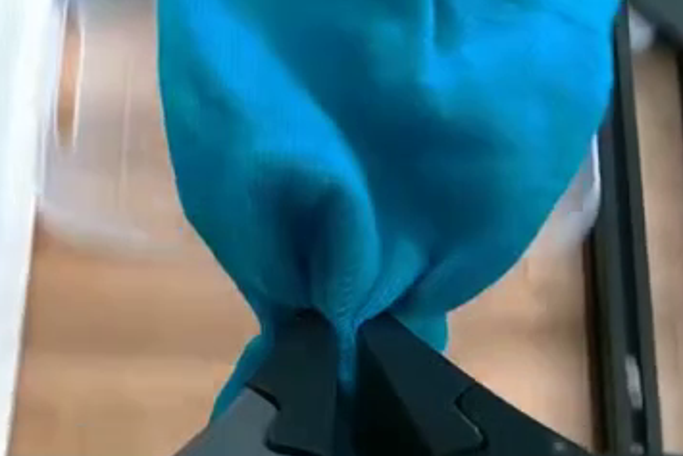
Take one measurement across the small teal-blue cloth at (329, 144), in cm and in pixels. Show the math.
Physical size ≈ 7.5 cm
Endpoints: (170, 144), (591, 144)
Size in pixels = 591 − 170 = 421 px
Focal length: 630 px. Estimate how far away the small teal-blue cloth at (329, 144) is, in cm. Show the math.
Depth = focal length × physical size ÷ size in pixels = 630 × 7.5 ÷ 421 = 11.2 cm
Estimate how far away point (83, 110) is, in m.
0.303
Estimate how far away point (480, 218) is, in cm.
10.5
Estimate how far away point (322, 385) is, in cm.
7.3
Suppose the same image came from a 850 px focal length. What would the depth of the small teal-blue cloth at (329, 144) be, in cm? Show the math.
Depth = focal length × physical size ÷ size in pixels = 850 × 7.5 ÷ 421 = 15.1 cm
